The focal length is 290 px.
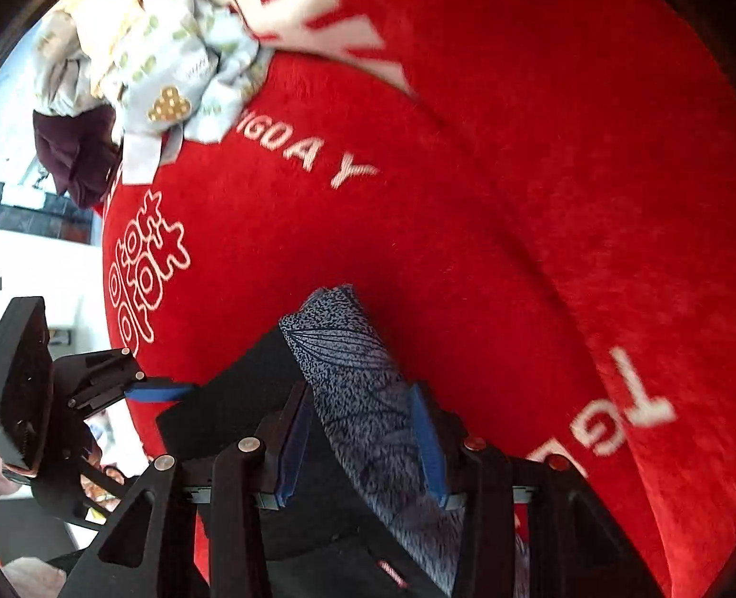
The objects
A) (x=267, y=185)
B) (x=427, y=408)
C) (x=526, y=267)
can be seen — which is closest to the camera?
(x=427, y=408)

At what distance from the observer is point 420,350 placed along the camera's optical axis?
0.151 m

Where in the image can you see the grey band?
(349, 362)

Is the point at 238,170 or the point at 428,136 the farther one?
the point at 238,170

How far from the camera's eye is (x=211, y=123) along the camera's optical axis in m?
0.243

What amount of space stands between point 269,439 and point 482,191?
0.150 metres

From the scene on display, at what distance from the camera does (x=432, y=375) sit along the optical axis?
14.6 centimetres

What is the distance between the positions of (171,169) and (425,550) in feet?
1.375

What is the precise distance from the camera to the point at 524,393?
0.126 meters

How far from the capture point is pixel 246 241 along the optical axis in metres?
0.206

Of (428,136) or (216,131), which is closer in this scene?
(428,136)

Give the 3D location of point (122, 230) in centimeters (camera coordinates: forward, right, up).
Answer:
(31.1, -35.8, 10.8)

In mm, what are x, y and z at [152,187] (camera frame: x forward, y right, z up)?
(287, -278, 150)

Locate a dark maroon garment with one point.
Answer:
(77,152)

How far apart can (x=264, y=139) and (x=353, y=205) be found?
0.393ft

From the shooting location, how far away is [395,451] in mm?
111

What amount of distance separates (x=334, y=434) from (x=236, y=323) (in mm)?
122

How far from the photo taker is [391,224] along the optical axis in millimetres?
165

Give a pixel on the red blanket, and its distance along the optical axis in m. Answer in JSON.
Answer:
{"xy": [463, 204], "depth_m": 0.150}

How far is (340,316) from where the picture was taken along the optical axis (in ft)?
0.470
